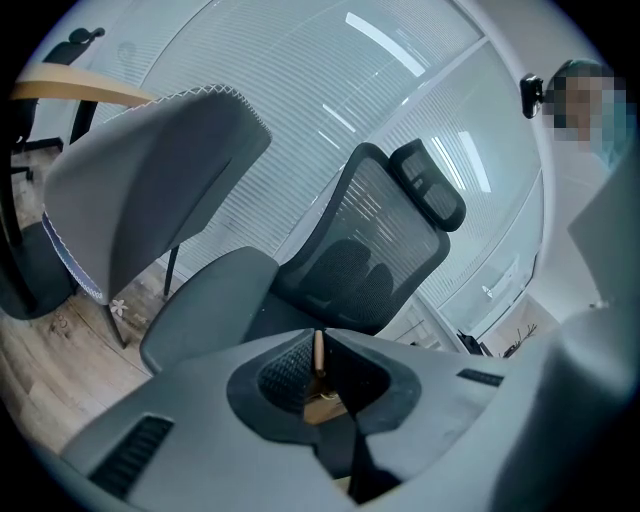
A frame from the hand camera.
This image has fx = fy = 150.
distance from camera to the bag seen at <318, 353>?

about 3.8 inches

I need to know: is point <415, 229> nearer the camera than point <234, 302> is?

no

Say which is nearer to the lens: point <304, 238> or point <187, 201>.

point <187, 201>

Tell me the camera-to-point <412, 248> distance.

about 19.2 inches

